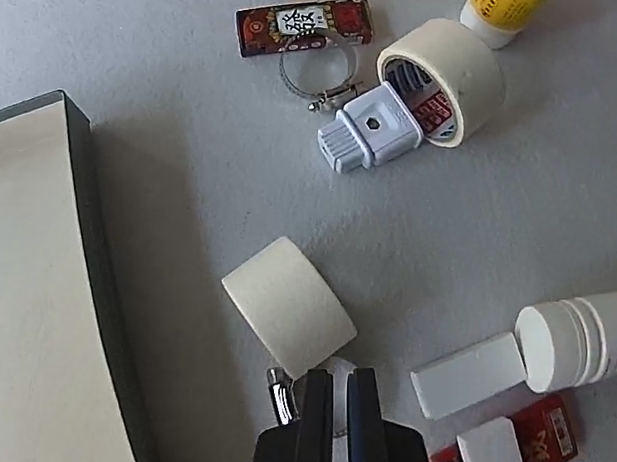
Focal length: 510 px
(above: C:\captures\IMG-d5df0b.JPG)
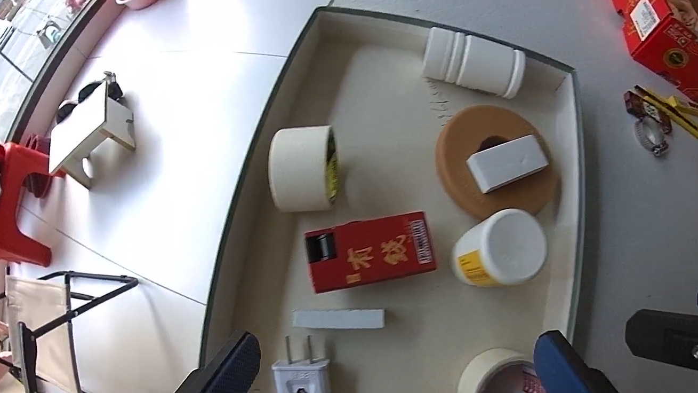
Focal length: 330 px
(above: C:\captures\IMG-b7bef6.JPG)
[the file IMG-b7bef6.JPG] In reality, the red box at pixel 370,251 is 0.033 m wide.
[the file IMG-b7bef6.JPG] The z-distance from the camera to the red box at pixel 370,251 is 0.167 m.
